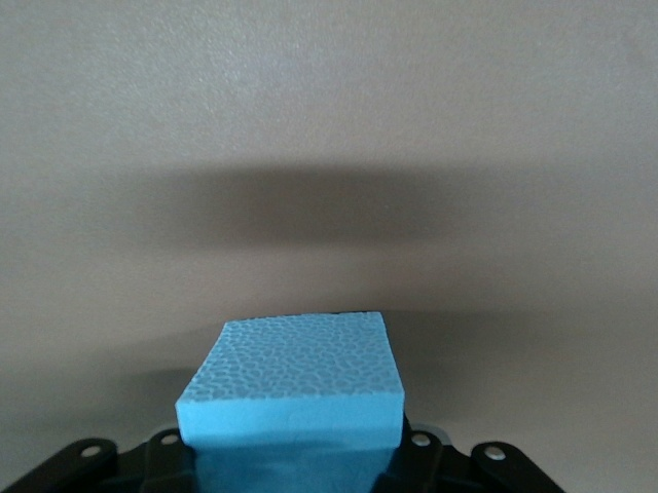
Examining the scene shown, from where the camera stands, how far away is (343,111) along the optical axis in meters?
0.136

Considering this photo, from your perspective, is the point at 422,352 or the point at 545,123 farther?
the point at 422,352

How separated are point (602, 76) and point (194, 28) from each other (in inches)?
5.58

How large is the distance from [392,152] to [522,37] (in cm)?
5.8

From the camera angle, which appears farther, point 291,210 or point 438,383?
point 438,383

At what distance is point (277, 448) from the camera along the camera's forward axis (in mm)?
105

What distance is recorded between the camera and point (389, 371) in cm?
11.4

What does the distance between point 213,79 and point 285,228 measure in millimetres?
55

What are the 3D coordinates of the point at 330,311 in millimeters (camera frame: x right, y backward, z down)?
(-1, -160, 24)

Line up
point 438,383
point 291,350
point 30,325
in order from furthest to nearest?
point 438,383, point 30,325, point 291,350

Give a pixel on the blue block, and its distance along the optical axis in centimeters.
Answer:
(293,385), 10.7 centimeters

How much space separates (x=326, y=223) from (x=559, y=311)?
11.0 centimetres

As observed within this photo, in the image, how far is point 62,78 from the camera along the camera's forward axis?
4.91 inches

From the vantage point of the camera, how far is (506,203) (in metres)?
0.152

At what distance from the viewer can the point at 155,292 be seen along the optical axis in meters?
0.149

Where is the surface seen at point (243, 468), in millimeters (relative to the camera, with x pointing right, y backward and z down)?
(-24, -106, 58)

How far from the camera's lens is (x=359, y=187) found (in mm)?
145

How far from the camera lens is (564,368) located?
18.2 centimetres
